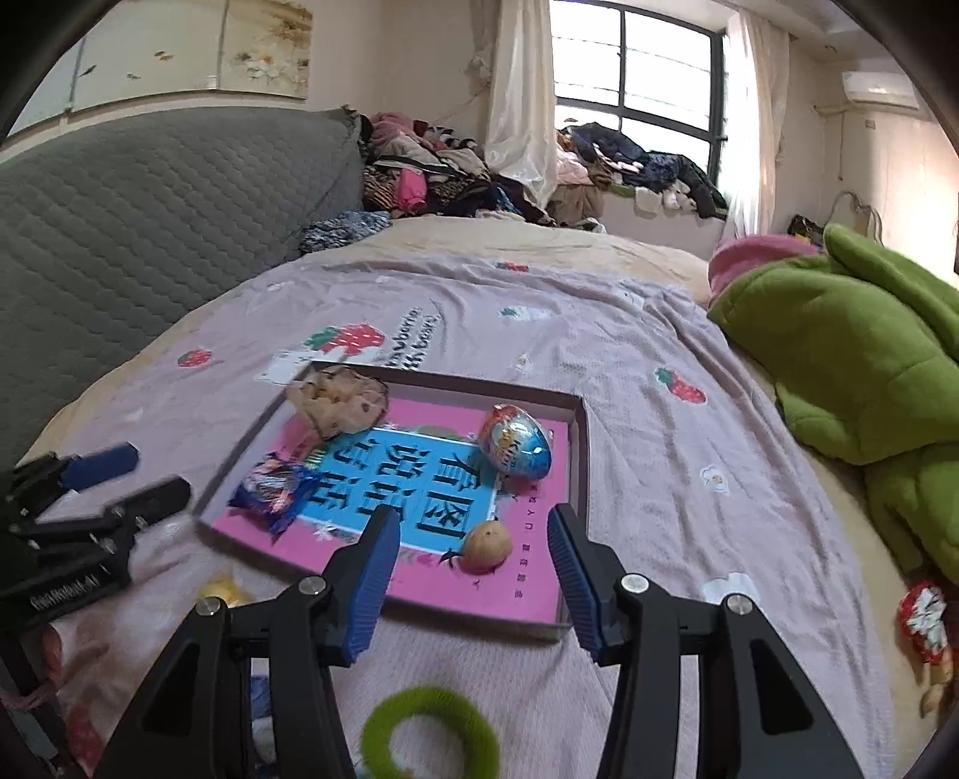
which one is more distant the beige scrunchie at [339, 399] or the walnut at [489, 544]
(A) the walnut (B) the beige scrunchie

B

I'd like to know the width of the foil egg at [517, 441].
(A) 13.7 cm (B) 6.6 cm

B

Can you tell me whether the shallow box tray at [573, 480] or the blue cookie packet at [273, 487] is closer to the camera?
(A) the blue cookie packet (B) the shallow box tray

A

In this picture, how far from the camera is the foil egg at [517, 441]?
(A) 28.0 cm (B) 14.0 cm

A

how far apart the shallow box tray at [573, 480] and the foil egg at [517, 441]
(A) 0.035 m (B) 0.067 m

B

